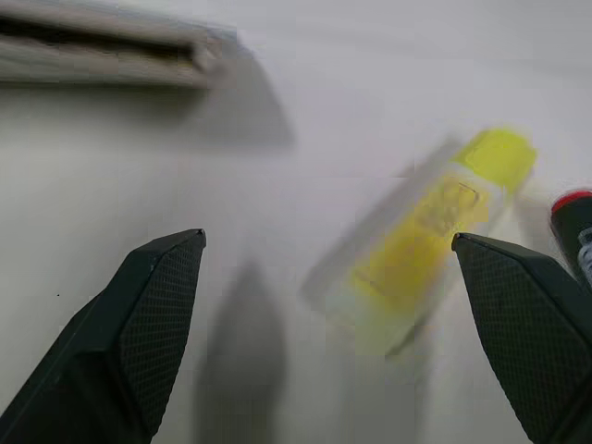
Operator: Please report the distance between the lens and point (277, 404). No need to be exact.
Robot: Roughly 10 cm.
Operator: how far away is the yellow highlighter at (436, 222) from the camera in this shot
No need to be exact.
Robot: Roughly 13 cm.
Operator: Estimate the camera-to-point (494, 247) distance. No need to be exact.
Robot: Roughly 8 cm.
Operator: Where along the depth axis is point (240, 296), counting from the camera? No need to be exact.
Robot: Roughly 12 cm.
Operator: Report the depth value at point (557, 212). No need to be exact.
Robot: Roughly 15 cm.
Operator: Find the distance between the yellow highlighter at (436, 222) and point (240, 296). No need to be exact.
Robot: Roughly 8 cm.
